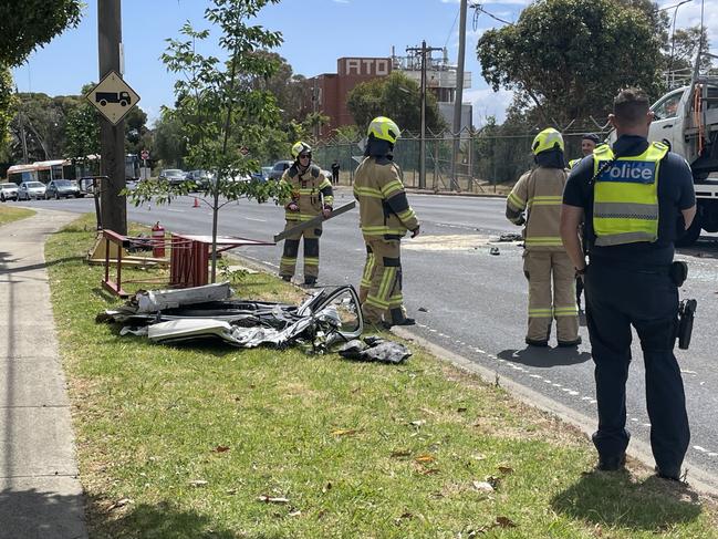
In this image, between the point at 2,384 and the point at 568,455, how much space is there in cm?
398

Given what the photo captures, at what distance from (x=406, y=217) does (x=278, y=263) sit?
6.77 m

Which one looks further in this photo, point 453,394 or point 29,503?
point 453,394

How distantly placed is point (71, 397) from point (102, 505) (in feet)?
6.71

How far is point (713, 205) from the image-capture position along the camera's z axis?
53.6 ft

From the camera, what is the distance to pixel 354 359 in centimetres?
758

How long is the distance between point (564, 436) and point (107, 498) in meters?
2.64

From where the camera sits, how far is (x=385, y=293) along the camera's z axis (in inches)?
362

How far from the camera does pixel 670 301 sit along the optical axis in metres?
4.82

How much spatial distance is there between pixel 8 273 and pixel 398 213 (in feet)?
23.4

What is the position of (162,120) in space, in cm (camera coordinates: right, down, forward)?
(-201, -152, 957)

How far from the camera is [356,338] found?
26.8 ft

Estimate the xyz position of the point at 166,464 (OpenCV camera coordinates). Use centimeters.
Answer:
(-101, 102, 491)

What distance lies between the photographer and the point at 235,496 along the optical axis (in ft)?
14.7

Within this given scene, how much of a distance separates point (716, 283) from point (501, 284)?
9.05ft

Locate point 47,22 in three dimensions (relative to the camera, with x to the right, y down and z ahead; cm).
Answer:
(-358, -283, 1076)

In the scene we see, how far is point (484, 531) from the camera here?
404 centimetres

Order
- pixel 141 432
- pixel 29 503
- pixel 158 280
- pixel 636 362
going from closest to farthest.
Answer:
pixel 29 503
pixel 141 432
pixel 636 362
pixel 158 280

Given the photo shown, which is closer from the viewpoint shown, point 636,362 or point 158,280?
point 636,362

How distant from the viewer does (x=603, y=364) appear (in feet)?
16.4

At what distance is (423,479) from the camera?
4695 mm

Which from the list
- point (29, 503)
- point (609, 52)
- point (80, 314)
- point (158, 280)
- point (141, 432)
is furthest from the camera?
point (609, 52)
